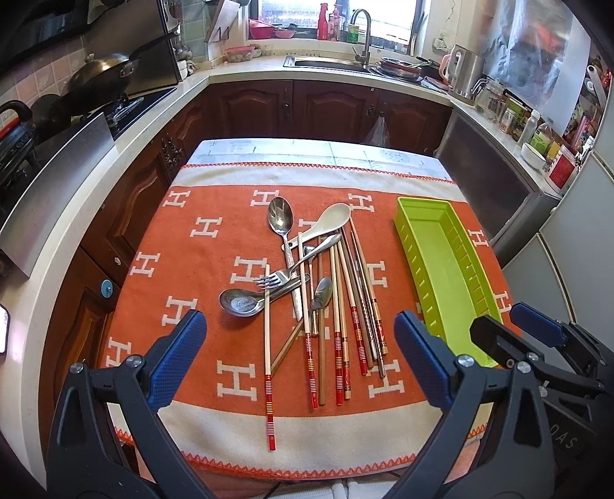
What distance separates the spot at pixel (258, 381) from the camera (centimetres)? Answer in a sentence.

The range from the camera to the spot at pixel (258, 381) is 23.4 centimetres.

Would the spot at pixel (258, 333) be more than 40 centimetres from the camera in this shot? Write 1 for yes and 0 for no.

0

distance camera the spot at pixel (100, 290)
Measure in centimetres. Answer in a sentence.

The spot at pixel (100, 290) is at a depth of 32.6 centimetres.

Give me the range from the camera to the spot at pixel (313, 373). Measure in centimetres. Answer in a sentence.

Looking through the camera, the spot at pixel (313, 373) is about 23.2 centimetres away.

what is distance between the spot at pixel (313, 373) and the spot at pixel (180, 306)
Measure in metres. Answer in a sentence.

The distance from the spot at pixel (313, 373) to the spot at pixel (180, 306) is 0.193 metres.

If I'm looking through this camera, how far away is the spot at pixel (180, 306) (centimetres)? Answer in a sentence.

Along the camera's viewing axis, the spot at pixel (180, 306) is 28.2 centimetres out.

